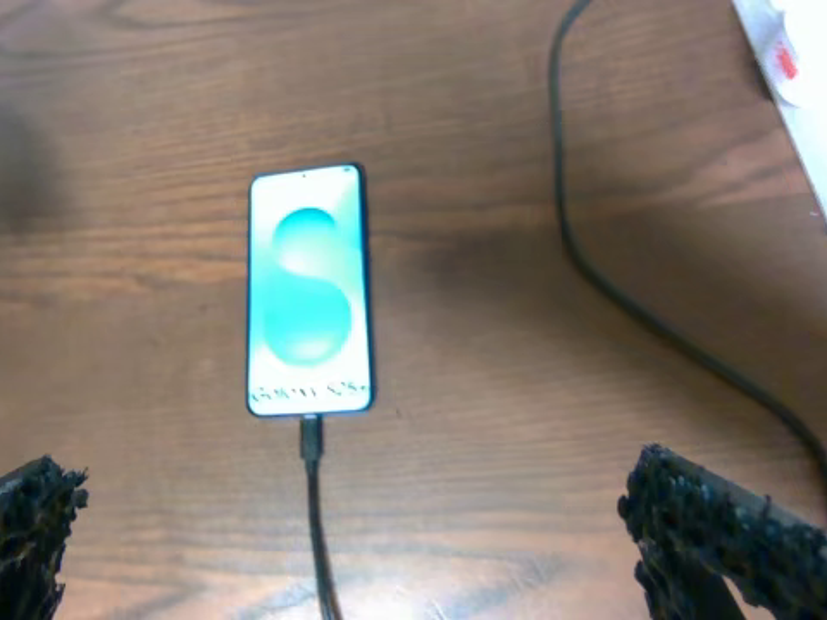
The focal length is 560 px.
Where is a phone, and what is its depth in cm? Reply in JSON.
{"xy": [309, 347], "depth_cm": 32.8}
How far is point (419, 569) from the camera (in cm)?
29.2
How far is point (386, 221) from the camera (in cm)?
35.0
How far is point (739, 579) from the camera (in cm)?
7.0
